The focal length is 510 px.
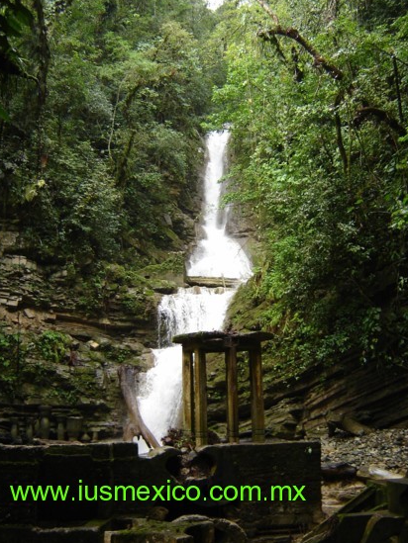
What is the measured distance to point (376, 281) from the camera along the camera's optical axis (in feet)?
37.6

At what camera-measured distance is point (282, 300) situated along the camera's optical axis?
13460 millimetres

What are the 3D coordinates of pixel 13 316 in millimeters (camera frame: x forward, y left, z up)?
(14733, 5452, -1302)

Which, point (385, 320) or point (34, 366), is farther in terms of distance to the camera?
point (34, 366)

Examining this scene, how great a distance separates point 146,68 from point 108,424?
522 inches

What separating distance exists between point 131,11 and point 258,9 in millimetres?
12554

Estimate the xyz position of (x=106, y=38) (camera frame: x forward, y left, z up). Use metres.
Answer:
(22.73, 4.33, 10.39)

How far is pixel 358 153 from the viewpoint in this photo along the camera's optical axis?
1177 cm

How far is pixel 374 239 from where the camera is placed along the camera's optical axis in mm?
10610

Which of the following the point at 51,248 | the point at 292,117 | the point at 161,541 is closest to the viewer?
the point at 161,541

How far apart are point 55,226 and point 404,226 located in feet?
37.3

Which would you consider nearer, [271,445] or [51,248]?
[271,445]

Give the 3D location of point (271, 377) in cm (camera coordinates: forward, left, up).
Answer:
(1340, -178, -277)

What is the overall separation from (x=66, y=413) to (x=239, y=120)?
10967 millimetres

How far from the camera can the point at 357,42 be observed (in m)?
10.4

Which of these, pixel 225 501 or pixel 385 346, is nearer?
pixel 225 501

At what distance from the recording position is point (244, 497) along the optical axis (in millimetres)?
5603

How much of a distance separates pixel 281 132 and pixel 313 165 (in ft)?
4.09

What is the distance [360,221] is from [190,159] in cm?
1650

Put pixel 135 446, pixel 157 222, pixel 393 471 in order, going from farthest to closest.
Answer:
pixel 157 222 → pixel 393 471 → pixel 135 446

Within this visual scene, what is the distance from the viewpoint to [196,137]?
26.7 m

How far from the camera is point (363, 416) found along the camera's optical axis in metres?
11.0

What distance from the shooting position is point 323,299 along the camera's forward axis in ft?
39.1
